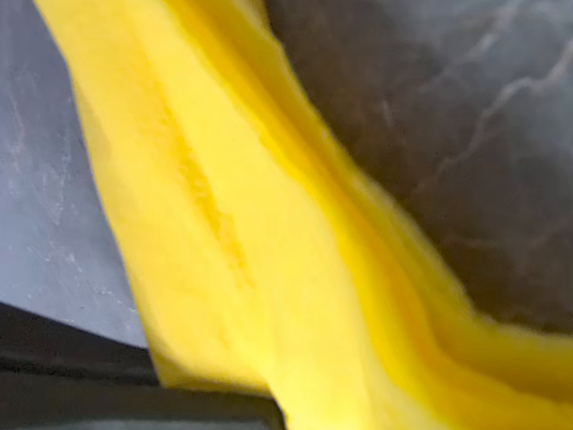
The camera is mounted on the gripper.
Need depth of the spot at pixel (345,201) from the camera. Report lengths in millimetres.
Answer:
72 millimetres
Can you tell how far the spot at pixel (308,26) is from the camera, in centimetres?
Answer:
7.5 centimetres
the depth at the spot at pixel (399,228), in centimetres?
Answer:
7.0 centimetres
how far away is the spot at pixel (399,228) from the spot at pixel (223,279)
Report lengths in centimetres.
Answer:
3.7 centimetres
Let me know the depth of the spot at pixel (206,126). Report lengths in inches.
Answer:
3.2 inches
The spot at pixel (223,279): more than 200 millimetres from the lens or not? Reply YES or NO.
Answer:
NO
